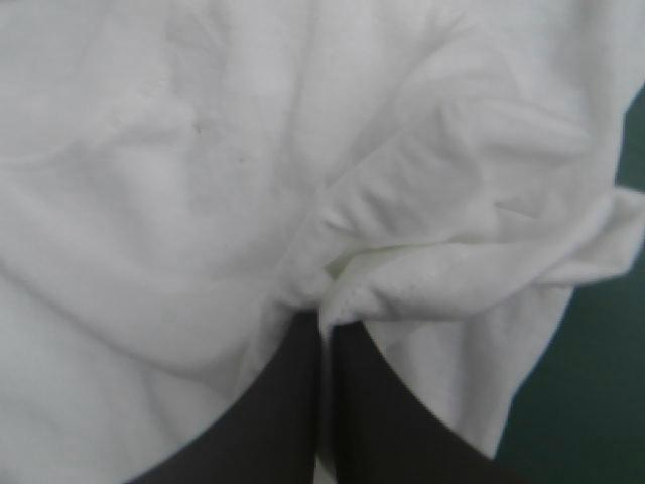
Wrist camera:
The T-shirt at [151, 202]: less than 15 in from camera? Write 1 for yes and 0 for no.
1

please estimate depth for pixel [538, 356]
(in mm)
~135 mm

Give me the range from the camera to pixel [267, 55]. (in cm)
~14.1 cm

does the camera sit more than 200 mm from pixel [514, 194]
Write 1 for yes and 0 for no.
0

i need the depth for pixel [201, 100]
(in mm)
~147 mm

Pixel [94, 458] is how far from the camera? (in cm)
~17.0 cm

